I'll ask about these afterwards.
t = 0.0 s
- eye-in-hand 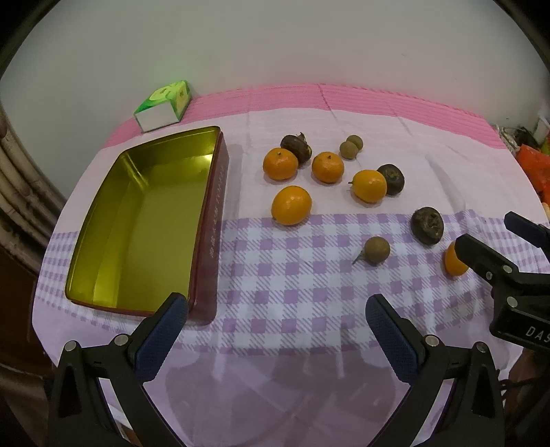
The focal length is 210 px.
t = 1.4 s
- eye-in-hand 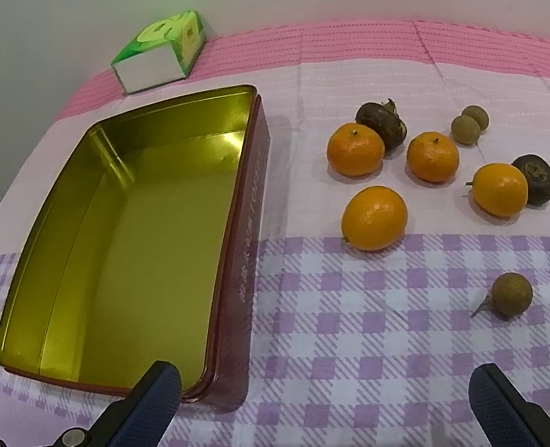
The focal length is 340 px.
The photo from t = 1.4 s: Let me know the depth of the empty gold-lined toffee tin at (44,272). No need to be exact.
0.23 m.
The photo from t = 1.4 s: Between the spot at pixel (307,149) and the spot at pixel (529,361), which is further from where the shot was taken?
The spot at pixel (307,149).
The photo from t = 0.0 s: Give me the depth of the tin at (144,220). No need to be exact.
0.23 m.
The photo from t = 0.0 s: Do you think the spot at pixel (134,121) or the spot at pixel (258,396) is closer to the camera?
The spot at pixel (258,396).
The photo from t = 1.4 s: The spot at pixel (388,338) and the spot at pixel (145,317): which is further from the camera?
The spot at pixel (145,317).
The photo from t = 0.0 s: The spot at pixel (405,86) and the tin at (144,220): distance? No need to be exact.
0.64 m.
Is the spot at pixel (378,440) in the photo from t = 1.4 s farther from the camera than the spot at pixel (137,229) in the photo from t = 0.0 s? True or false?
False.
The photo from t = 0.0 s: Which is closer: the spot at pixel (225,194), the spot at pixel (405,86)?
The spot at pixel (225,194).
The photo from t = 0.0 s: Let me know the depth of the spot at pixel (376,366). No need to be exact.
0.14 m.
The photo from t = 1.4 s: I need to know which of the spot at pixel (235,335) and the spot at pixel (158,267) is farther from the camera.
The spot at pixel (158,267).
